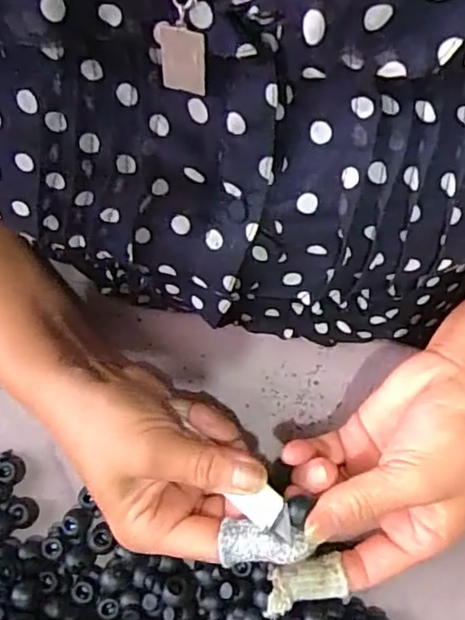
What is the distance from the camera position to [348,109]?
21.9cm

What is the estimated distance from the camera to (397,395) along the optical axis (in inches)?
11.06

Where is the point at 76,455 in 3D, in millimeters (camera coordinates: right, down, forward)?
(-76, 72, 283)

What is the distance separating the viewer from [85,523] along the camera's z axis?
0.327m

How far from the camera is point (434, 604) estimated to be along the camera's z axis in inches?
12.43

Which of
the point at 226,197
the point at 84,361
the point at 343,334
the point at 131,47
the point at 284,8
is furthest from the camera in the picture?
the point at 343,334

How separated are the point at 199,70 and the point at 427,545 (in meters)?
0.224

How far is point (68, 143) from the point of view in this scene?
236mm

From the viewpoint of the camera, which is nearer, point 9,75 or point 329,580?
point 9,75

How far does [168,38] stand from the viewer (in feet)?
0.685

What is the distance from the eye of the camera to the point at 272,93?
0.218 metres

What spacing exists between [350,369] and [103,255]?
0.169 m

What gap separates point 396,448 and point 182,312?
16.4 centimetres

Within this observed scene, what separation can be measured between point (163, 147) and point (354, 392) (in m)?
0.194

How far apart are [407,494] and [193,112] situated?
17.8 cm

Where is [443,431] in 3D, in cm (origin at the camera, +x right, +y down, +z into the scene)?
(9.1, 5.2, 24.7)

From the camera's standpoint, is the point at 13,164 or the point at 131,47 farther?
the point at 13,164

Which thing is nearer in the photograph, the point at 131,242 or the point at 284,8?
the point at 284,8

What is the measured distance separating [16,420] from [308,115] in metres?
0.252

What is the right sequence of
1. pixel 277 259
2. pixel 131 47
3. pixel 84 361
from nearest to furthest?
pixel 131 47
pixel 277 259
pixel 84 361

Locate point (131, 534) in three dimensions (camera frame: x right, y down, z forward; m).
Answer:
(-0.049, 0.108, 0.273)

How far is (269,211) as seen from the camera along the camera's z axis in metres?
0.234

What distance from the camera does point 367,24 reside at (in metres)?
0.174
